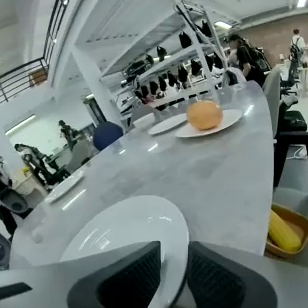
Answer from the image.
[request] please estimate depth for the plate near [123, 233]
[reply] Around 14.6 cm.
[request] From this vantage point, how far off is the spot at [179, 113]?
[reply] Around 64.7 cm.
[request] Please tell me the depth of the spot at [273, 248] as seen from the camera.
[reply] Around 22.3 cm.
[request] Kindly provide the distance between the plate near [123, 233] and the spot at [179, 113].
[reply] Around 58.3 cm.
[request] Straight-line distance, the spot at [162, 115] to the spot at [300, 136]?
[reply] Around 64.1 cm.
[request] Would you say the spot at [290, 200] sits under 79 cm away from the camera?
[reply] Yes.
